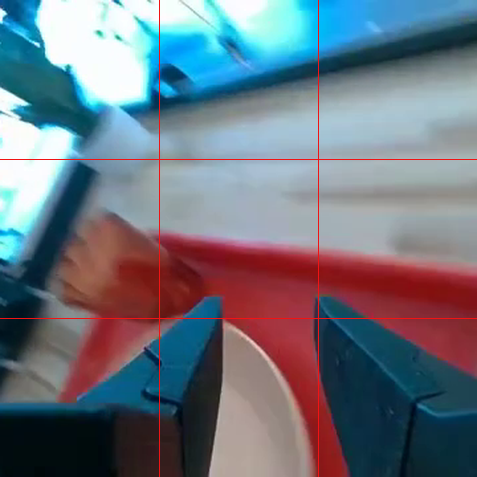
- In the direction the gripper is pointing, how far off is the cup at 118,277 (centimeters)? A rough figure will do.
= 24
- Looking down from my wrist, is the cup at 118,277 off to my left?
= yep
